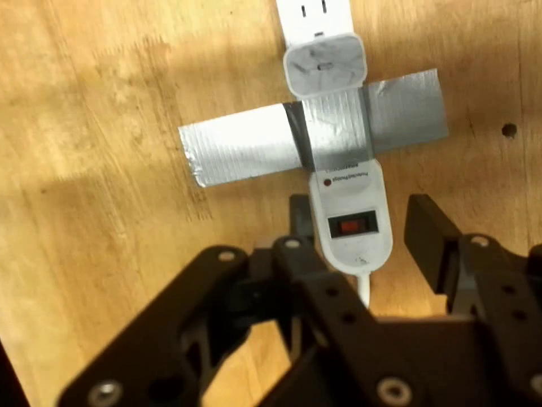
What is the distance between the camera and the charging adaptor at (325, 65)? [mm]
259 mm.
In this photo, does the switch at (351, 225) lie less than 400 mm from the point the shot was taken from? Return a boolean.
True
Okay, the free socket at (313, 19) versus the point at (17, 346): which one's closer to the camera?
The free socket at (313, 19).
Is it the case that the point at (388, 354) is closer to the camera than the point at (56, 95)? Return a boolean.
True
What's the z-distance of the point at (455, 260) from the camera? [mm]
123 mm.
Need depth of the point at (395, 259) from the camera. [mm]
315 mm.
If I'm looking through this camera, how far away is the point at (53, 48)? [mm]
310 mm.
